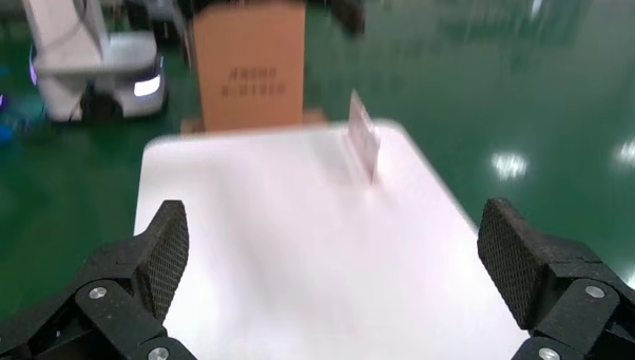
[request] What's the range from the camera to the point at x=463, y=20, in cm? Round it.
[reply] 347
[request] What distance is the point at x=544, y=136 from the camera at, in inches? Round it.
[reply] 91
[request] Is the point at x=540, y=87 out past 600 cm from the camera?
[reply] No
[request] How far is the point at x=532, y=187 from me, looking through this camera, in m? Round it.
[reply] 2.03
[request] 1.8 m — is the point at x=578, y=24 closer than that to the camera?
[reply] No
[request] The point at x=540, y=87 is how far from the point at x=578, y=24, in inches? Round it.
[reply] 42
